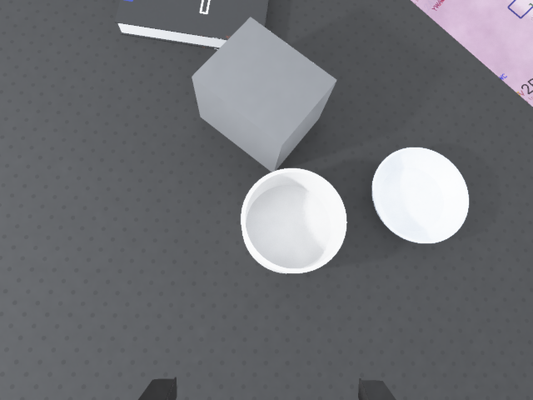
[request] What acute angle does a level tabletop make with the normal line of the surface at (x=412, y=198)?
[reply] 90°
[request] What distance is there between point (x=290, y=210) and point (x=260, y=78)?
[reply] 11.7 cm
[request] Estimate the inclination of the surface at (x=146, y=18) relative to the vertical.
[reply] 90°
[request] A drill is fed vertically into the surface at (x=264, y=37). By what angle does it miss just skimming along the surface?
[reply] 90°
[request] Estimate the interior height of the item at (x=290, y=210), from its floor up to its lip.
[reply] 3.5 cm
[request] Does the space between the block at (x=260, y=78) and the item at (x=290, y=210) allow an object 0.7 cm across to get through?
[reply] Yes
